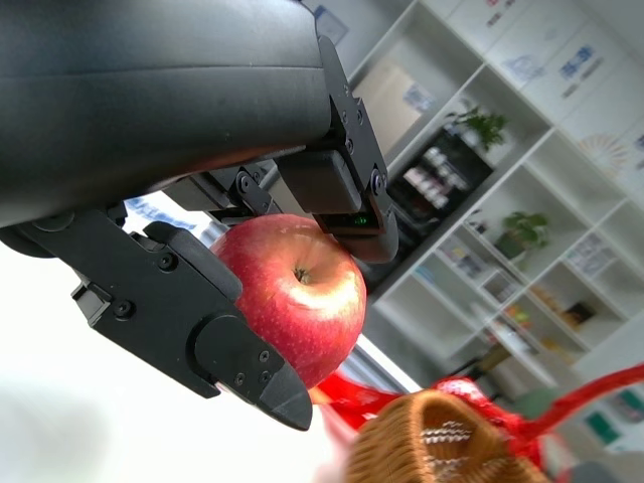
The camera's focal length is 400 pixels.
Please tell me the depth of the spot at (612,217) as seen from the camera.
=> About 3.31 m
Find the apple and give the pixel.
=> (300,296)
